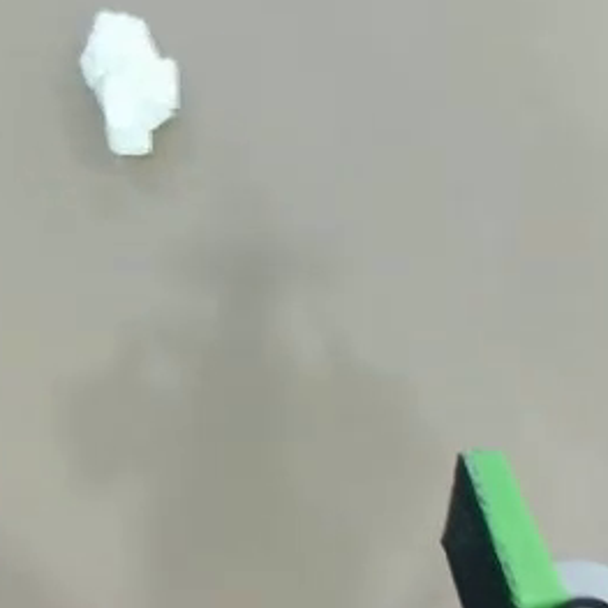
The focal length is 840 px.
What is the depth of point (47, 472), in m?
0.40
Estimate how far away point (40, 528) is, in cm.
39.8
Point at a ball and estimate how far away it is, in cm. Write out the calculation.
Location: (130, 82)
Edge pixels: (107, 11), (154, 136)
Size in pixels = √((154 − 107)² + (136 − 11)²) = 134 px
Actual size ≈ 6.9 cm
Depth = focal length × actual size / size in pixels = 840 × 6.9 / 134 = 43.3 cm
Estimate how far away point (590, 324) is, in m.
0.40
